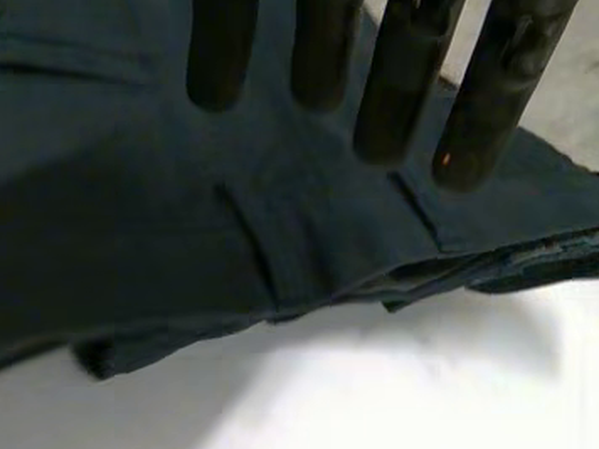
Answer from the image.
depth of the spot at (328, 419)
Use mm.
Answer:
245
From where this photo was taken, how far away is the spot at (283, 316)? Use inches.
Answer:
10.1
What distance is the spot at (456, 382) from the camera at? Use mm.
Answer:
321
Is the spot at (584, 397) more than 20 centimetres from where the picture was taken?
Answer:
Yes
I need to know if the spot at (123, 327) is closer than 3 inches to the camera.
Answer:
No
